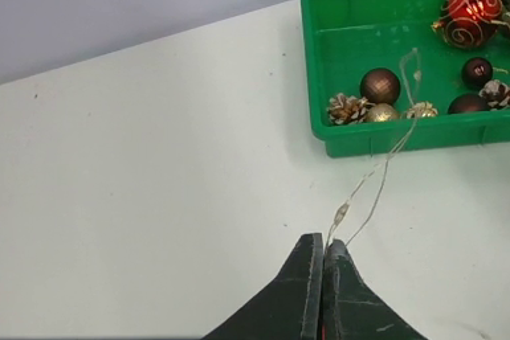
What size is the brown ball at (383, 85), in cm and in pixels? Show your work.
True size ≈ 4.6 cm
Endpoints: (360, 85), (400, 85)
Apparent size = 400 - 360 = 40 px
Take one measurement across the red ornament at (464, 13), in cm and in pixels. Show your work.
True size ≈ 7.0 cm
Endpoints: (445, 3), (496, 29)
Apparent size = √((496 - 445)² + (29 - 3)²) = 57 px
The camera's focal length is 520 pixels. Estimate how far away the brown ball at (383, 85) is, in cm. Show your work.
Depth = focal length · true size / apparent size = 520 · 4.6 / 40 = 59.8 cm
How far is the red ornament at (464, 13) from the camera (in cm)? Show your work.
Depth = focal length · true size / apparent size = 520 · 7.0 / 57 = 63.9 cm
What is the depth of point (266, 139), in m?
0.613
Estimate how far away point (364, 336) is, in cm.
7.8
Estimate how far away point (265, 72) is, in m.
0.676
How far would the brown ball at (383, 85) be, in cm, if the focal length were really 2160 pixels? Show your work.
Depth = focal length · true size / apparent size = 2160 · 4.6 / 40 = 248.4 cm
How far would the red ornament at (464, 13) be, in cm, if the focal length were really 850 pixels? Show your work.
Depth = focal length · true size / apparent size = 850 · 7.0 / 57 = 104.4 cm
